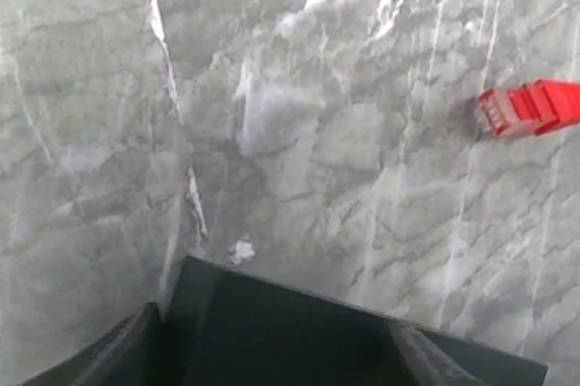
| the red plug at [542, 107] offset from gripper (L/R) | 7cm to the right |
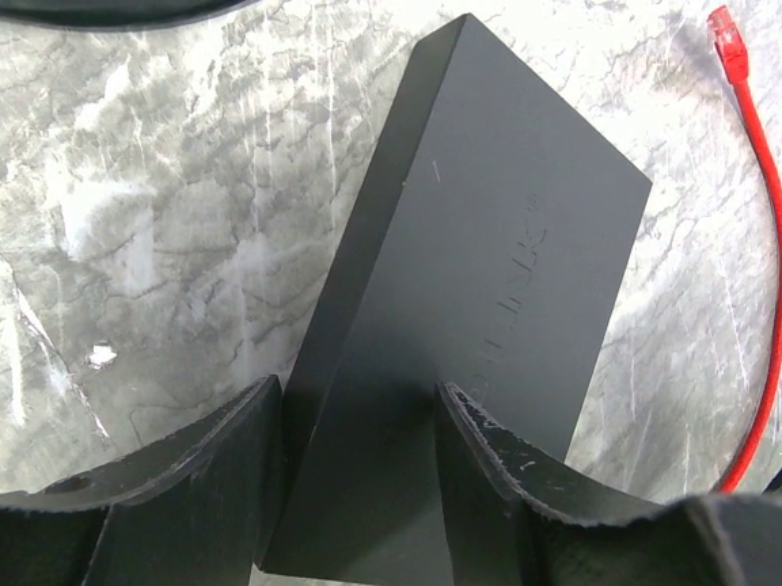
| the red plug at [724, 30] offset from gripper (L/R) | 16cm to the right |
